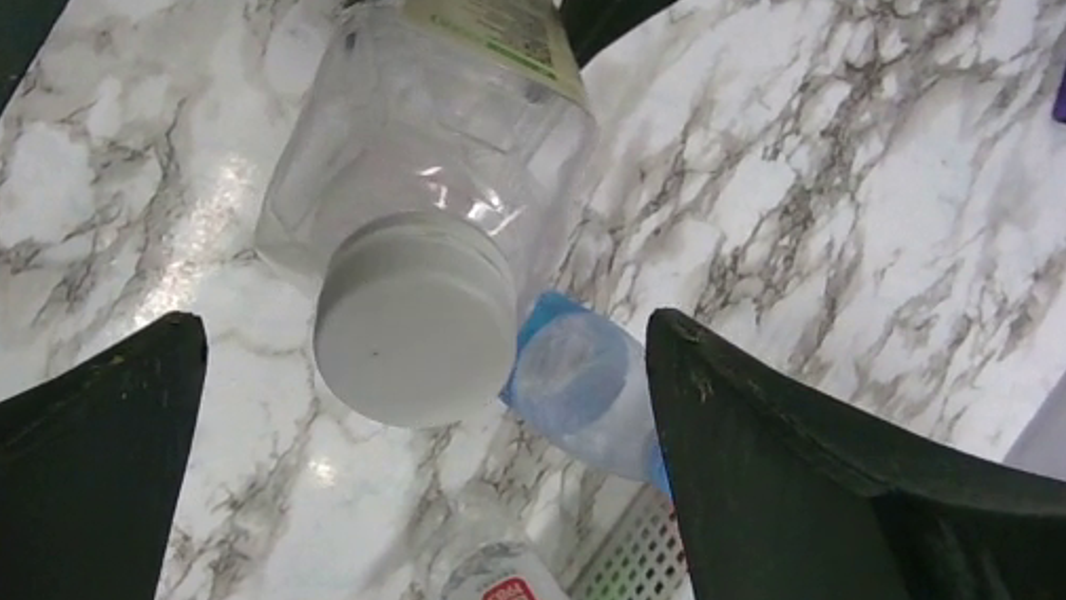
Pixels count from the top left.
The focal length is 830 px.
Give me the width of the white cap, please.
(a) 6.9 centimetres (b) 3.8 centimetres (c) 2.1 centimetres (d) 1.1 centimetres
(b) 3.8 centimetres

